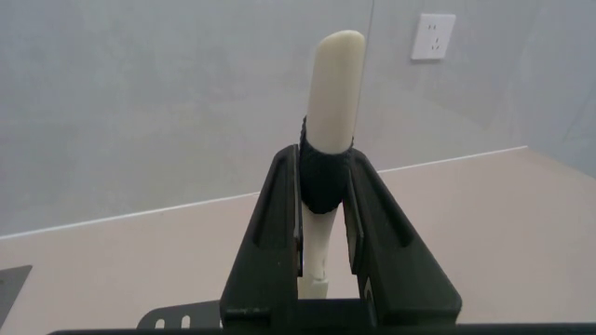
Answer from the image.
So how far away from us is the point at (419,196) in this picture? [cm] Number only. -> 64.9
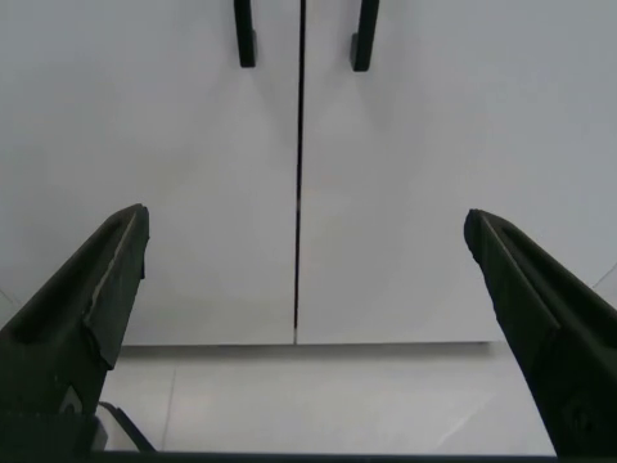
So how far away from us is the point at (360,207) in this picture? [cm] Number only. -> 41.0
